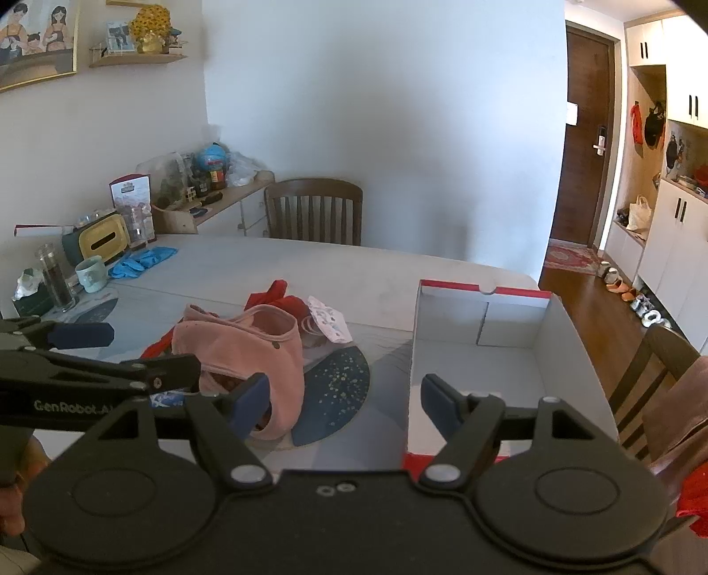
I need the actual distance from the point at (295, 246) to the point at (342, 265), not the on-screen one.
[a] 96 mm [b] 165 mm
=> b
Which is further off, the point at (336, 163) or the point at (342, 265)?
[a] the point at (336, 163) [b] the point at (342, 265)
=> a
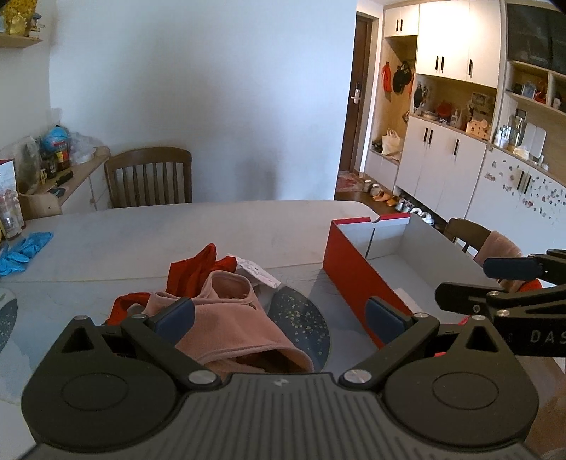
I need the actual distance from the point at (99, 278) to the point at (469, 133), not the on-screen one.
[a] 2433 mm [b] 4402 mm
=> a
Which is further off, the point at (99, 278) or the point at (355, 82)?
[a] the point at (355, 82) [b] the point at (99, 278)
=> a
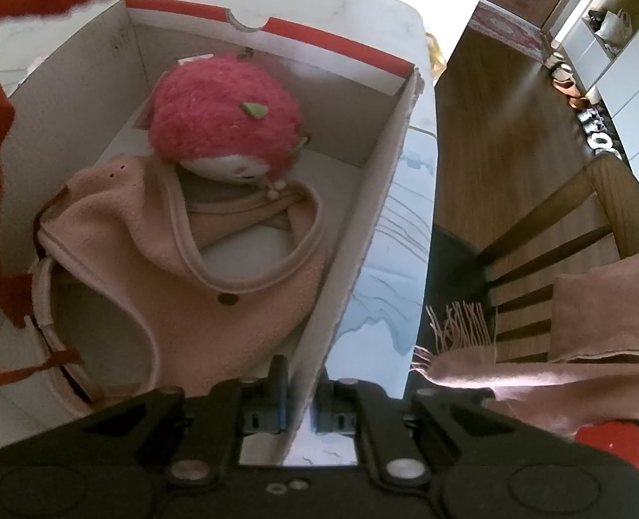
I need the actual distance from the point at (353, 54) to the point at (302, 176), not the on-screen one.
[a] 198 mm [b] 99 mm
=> b
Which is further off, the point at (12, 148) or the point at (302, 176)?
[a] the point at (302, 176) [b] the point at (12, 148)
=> a
